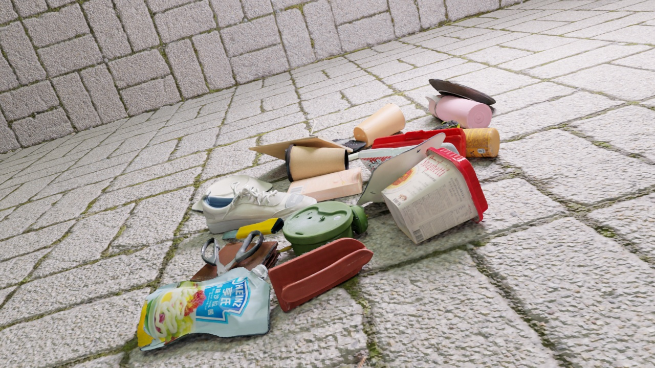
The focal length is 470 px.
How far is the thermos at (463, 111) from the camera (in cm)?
114.0
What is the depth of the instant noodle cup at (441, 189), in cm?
72.7
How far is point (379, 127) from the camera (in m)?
1.154
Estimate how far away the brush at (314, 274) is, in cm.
65.5
